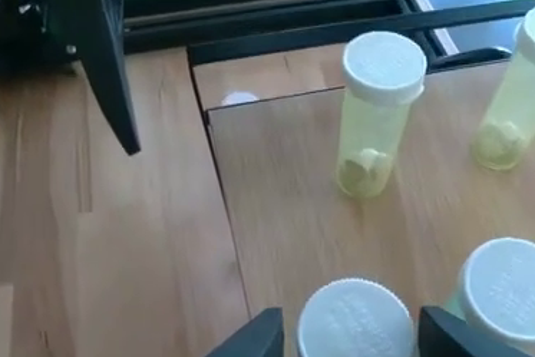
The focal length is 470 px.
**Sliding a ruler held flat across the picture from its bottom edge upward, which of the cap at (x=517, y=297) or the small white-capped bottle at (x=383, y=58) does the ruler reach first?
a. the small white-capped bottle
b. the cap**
b.

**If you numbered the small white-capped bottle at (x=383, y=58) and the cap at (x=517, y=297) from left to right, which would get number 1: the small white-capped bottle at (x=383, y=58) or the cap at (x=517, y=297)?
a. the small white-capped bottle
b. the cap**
a.

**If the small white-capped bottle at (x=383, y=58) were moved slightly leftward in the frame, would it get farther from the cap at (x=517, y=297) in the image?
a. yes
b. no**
a.

